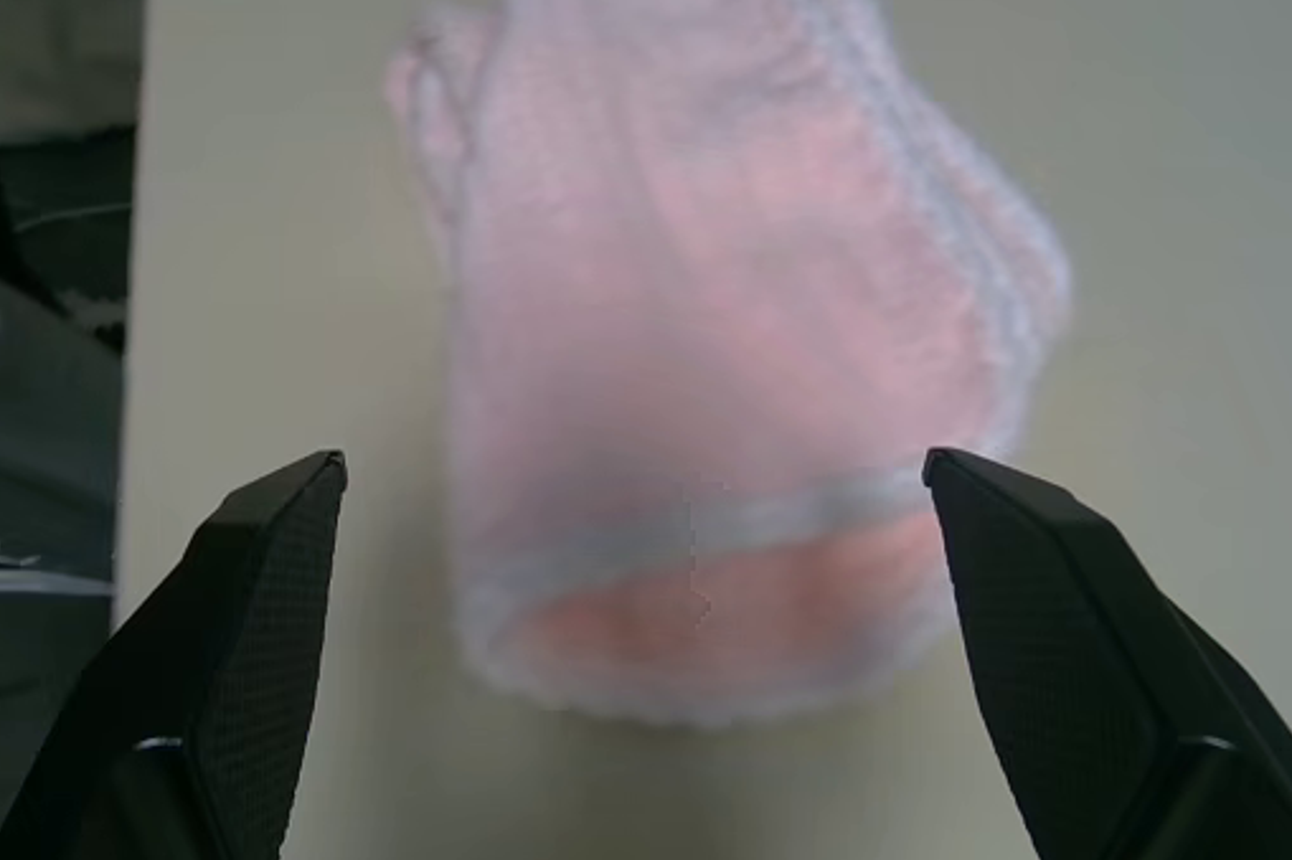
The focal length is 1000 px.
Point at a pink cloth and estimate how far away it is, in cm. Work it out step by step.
Location: (747, 280)
Edges: (452, 363), (1066, 285)
Size in pixels = √((1066 - 452)² + (363 - 285)²) = 619 px
Physical size ≈ 14.7 cm
Depth = focal length × physical size / size in pixels = 1000 × 14.7 / 619 = 23.7 cm
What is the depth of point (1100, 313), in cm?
23.9
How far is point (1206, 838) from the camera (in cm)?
7.5
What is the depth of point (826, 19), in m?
0.259
